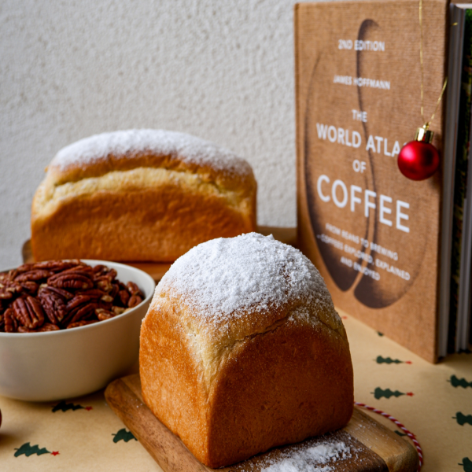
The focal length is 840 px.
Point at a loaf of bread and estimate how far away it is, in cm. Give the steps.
Position in the image: (245, 351)
Endpoints: (221, 239), (265, 450)
Size in the image = sqrt((265 - 221)^2 + (450 - 239)^2) = 216 px
True size ≈ 12.1 cm
Distance from the camera = focal length * true size / size in the image = 840 * 12.1 / 216 = 47.1 cm
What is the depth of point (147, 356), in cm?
51.0
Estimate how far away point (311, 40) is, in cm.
65.5
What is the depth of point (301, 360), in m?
0.477
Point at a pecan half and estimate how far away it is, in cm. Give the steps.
Position in the image: (70, 282)
Endpoints: (47, 279), (93, 283)
Size in the image = sqrt((93 - 47)^2 + (283 - 279)^2) = 46 px
True size ≈ 3.1 cm
Distance from the camera = focal length * true size / size in the image = 840 * 3.1 / 46 = 56.6 cm
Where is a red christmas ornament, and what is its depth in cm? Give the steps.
Position in the image: (418, 156)
Endpoints: (412, 179), (426, 128)
Size in the image = sqrt((426 - 412)^2 + (179 - 128)^2) = 53 px
True size ≈ 3.4 cm
Distance from the camera = focal length * true size / size in the image = 840 * 3.4 / 53 = 53.9 cm
